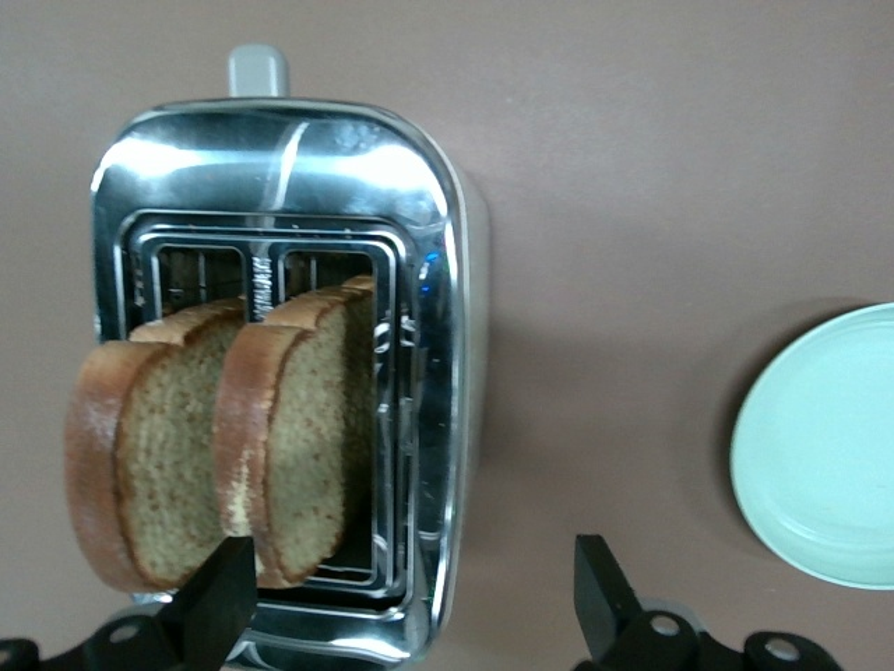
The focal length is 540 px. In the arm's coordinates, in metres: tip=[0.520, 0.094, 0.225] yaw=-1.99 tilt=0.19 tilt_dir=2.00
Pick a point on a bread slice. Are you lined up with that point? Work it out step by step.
Bread slice: at (137, 422)
Where the gripper would land: (441, 467)
Error right in the picture: about -0.098 m
Error up in the picture: about 0.032 m
Picture right, in the arm's axes = (cos(yaw), sin(yaw)) = (cos(-1.99), sin(-1.99)) = (-0.407, -0.913)
Picture up, in the arm's axes = (-sin(yaw), cos(yaw)) = (0.913, -0.407)
Move = error right * picture right + error up * picture up = -0.098 * (-0.407, -0.913) + 0.032 * (0.913, -0.407) = (0.069, 0.076) m
New position = tip + move = (0.520, 0.094) + (0.069, 0.076) = (0.589, 0.170) m
Distance to move = sqrt(0.069^2 + 0.076^2) = 0.103 m
Lined up (within 0.02 m)? 0.103 >= 0.02, so no
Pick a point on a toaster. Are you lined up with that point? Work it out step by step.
Toaster: at (266, 196)
Where the gripper would land: (441, 467)
Error right in the picture: about -0.062 m
Error up in the picture: about 0.106 m
Picture right, in the arm's axes = (cos(yaw), sin(yaw)) = (cos(-1.99), sin(-1.99)) = (-0.407, -0.913)
Picture up, in the arm's axes = (-sin(yaw), cos(yaw)) = (0.913, -0.407)
Move = error right * picture right + error up * picture up = -0.062 * (-0.407, -0.913) + 0.106 * (0.913, -0.407) = (0.122, 0.013) m
New position = tip + move = (0.520, 0.094) + (0.122, 0.013) = (0.642, 0.107) m
Distance to move = sqrt(0.122^2 + 0.013^2) = 0.123 m
Lined up (within 0.02 m)? 0.123 >= 0.02, so no
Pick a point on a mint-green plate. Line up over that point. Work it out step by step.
Mint-green plate: at (815, 427)
Where the gripper would land: (441, 467)
Error right in the picture: about 0.233 m
Error up in the picture: about -0.047 m (measured in the arm's xy plane; from this camera angle, the point appears above the landing spot)
Picture right, in the arm's axes = (cos(yaw), sin(yaw)) = (cos(-1.99), sin(-1.99)) = (-0.407, -0.913)
Picture up, in the arm's axes = (-sin(yaw), cos(yaw)) = (0.913, -0.407)
Move = error right * picture right + error up * picture up = 0.233 * (-0.407, -0.913) + (-0.047) * (0.913, -0.407) = (-0.138, -0.194) m
New position = tip + move = (0.520, 0.094) + (-0.138, -0.194) = (0.382, -0.100) m
Distance to move = sqrt((-0.138)^2 + (-0.194)^2) = 0.238 m
Lined up before the move (within 0.02 m)? 0.238 >= 0.02, so no
